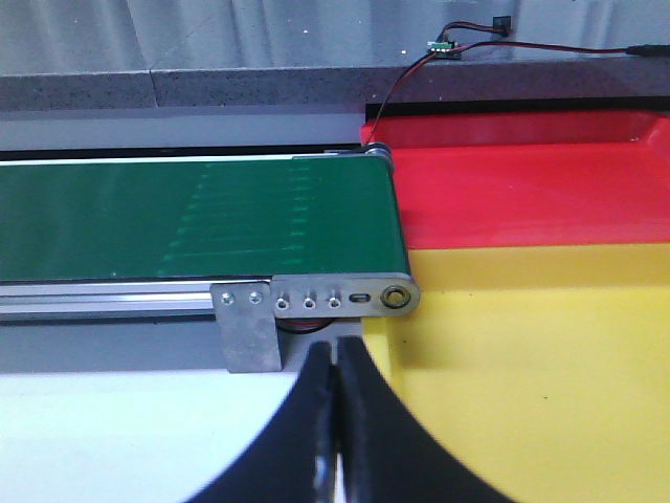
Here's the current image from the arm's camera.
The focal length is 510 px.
Estimate the distance between the camera and point column 574, row 423.
10.9 inches

Which of the two, point column 367, row 85 or point column 560, row 210, is further from the camera?
point column 367, row 85

Work out how far point column 173, row 354 is from the camera's viewpoint.
13.1 inches

